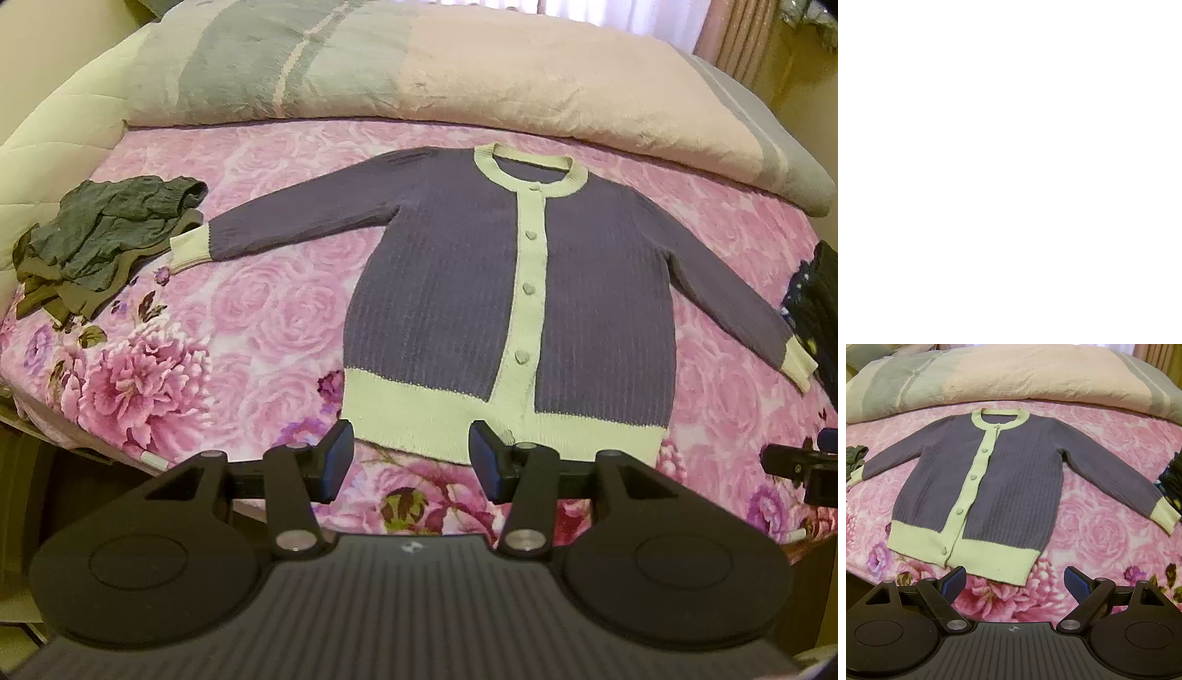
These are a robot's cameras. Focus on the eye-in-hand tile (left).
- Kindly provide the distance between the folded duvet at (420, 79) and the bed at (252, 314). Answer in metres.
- around 0.569 metres
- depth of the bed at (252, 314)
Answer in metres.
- around 0.502 metres
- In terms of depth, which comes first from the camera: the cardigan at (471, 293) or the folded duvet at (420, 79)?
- the cardigan
